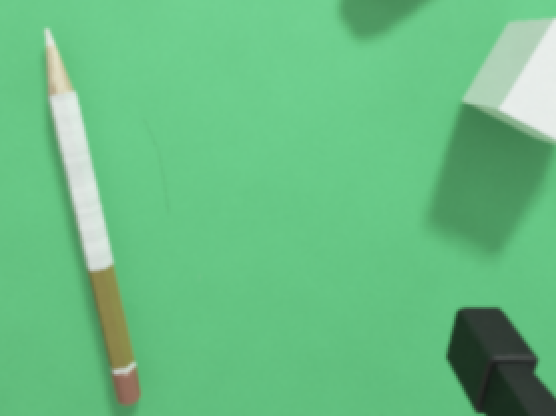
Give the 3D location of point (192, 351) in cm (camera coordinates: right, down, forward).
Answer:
(-2.5, 4.2, 17.0)

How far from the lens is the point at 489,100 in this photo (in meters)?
0.140

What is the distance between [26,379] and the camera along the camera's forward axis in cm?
16.9

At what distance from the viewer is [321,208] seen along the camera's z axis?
0.526ft

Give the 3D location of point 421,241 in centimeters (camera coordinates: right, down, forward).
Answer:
(3.9, 0.9, 16.5)

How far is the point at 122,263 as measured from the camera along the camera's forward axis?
0.161m

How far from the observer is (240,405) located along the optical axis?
0.577 ft

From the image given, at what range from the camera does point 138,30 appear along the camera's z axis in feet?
0.472

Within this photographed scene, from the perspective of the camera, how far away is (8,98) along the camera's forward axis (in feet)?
0.480

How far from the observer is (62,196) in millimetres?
155

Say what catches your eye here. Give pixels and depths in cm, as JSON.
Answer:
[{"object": "block", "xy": [553, 82], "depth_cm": 13.3}, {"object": "pencil", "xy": [90, 227], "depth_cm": 15.0}]
